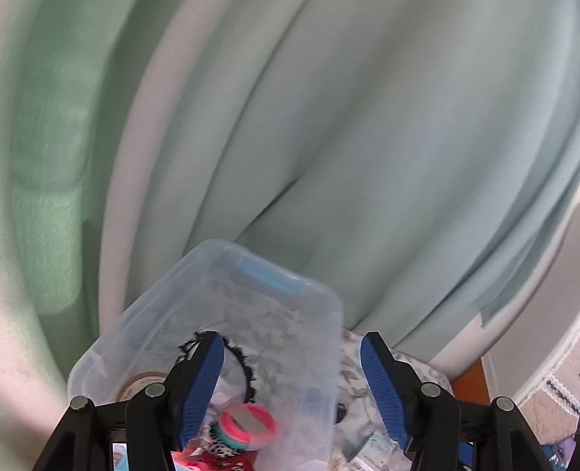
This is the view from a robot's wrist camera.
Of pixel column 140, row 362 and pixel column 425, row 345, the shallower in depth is pixel column 140, row 362.
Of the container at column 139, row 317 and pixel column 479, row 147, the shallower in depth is the container at column 139, row 317.
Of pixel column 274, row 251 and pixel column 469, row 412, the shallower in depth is pixel column 469, row 412.
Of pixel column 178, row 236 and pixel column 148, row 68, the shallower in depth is pixel column 148, row 68.
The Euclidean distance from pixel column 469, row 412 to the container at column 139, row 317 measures 257 mm.
